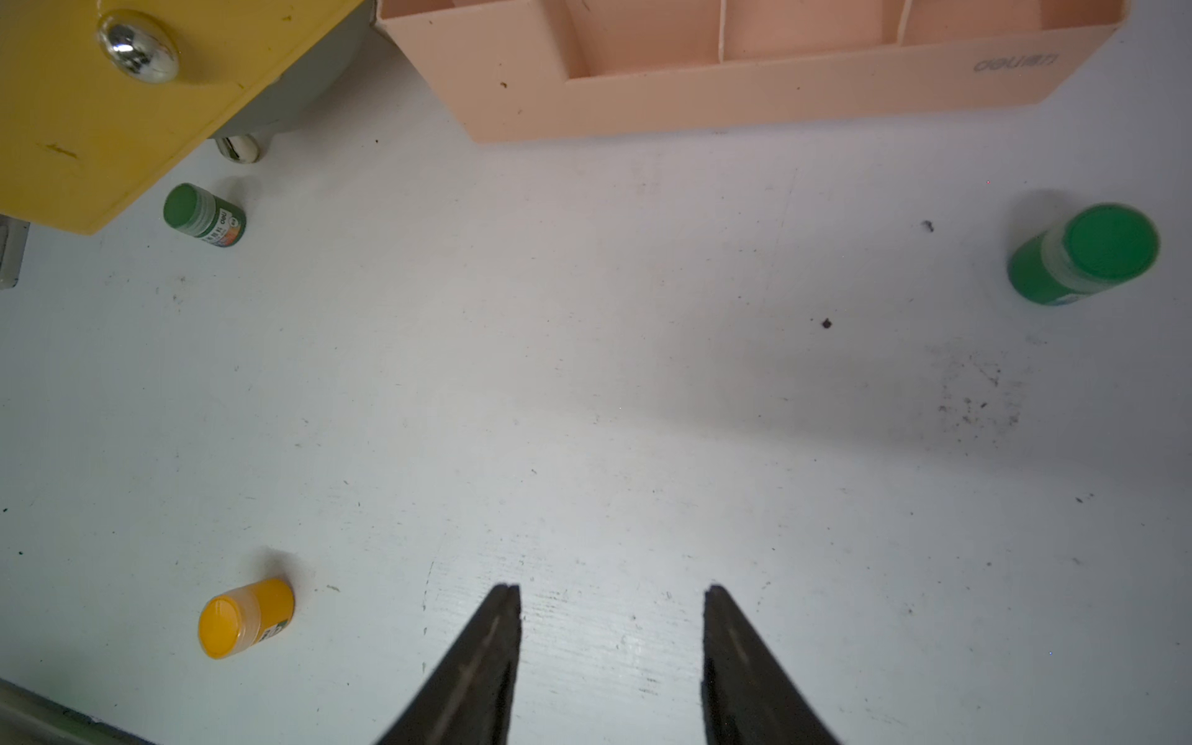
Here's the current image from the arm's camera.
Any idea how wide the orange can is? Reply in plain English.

To grasp the orange can, the gripper must open about 3.2 centimeters.

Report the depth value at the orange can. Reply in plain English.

The distance between the lens and the orange can is 24.6 centimeters.

